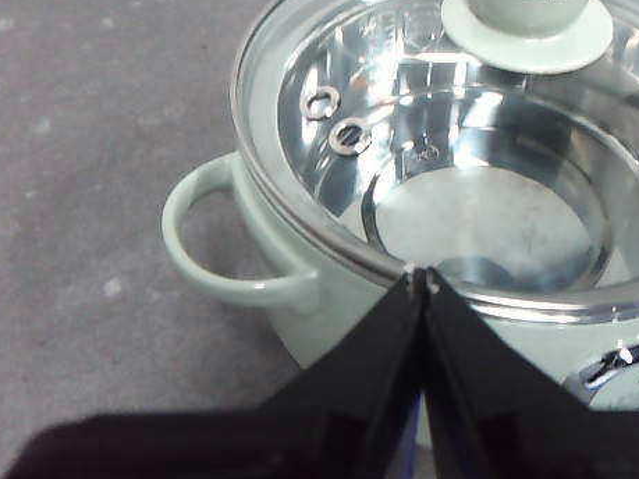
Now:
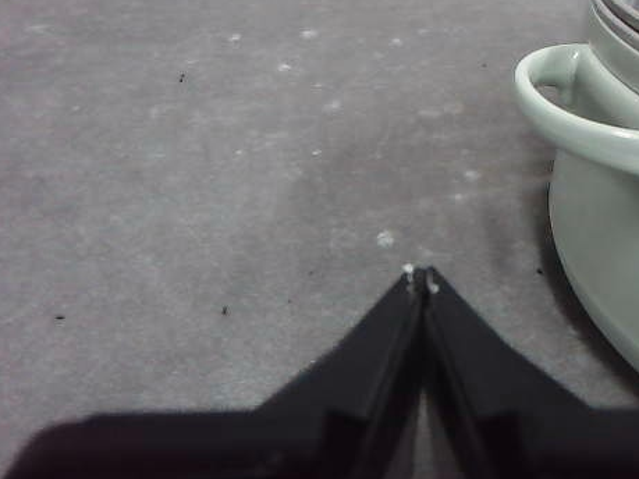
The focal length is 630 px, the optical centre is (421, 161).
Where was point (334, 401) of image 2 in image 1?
on the gripper
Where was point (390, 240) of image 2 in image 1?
[118, 288]
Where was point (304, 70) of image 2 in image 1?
[3, 79]
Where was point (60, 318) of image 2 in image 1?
out of view
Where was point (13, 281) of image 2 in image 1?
out of view
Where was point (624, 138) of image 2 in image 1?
[250, 289]
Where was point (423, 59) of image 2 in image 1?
[140, 45]
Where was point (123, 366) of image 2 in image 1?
out of view
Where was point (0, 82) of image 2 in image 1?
out of view
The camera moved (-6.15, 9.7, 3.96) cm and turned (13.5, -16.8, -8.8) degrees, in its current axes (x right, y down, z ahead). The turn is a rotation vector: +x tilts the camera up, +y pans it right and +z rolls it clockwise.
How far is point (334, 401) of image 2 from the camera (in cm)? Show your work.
Same point in image 1: it moves with the camera, so can't triangulate
Estimated depth ≈ 8.0 cm
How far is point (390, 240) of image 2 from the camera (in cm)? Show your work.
Same point in image 1: (118, 288)
Lens distortion: small
Corrected for the turn = (118, 288) rotated by (-13.5, 16.8, 8.8) degrees = (284, 398)
Disparity in y = 398 - 240 = 158 px
Pixels from centre = 398 - 161 = 237 px
Depth = (focal length × move down - pixels from centre × move ahead) / disparity = (630 × 9.7 - 237 × 3.96) / 158 = (6111 - 938.52) / 158 = 5172.48 / 158 = 32.7 cm
